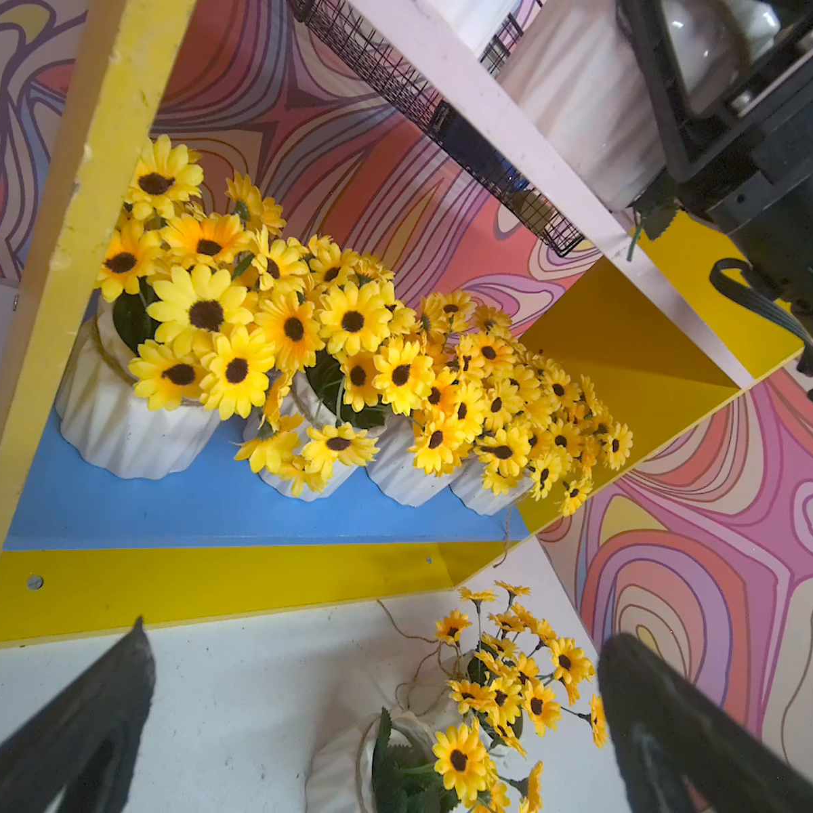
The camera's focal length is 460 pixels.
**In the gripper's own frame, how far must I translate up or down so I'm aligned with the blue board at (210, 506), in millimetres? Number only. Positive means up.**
-106

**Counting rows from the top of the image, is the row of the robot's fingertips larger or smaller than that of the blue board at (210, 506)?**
larger

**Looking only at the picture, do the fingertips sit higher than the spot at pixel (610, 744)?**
yes

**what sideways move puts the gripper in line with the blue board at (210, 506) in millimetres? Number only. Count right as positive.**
-107

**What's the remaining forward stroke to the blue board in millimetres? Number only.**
175

